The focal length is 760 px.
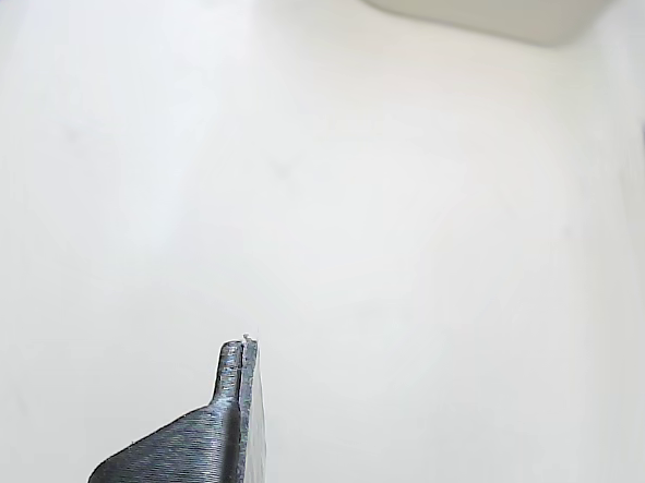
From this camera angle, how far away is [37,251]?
0.30 meters

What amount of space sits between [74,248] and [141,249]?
2.9 centimetres

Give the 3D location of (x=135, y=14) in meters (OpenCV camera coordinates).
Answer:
(-0.096, -0.116, 0.358)

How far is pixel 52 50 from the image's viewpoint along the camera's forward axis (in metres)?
0.34

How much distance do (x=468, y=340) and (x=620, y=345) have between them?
0.08 metres

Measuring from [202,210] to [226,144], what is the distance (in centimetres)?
3.5

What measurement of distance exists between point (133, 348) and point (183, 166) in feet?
0.28

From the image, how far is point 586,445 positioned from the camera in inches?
11.74

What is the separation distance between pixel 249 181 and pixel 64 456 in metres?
0.14

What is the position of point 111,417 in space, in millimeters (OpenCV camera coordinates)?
(-83, 69, 277)

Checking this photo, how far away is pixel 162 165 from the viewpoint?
325mm

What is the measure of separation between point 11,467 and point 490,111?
279mm

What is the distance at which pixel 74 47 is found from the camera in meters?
0.34

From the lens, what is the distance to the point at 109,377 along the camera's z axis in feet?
0.93

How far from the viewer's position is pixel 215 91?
34.5cm

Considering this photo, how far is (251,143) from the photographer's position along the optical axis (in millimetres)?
337

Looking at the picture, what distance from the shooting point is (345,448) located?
0.29 metres

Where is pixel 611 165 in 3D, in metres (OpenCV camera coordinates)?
(0.151, -0.040, 0.366)
